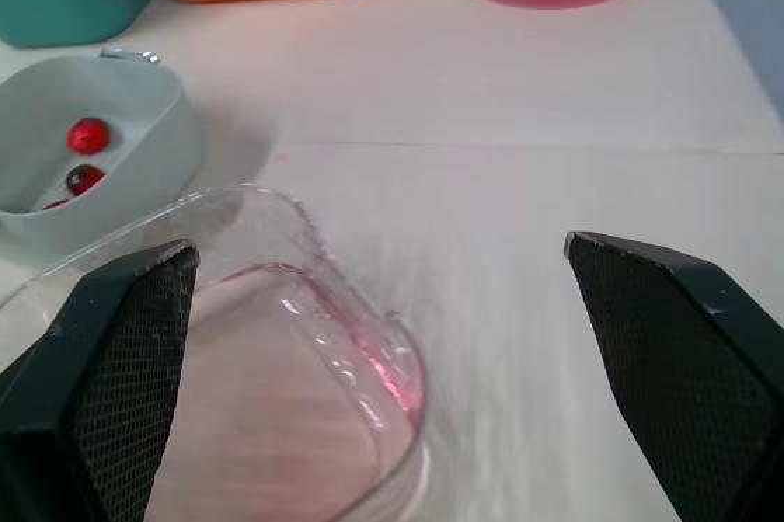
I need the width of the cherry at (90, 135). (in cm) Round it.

3cm.

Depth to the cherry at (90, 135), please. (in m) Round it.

0.40m.

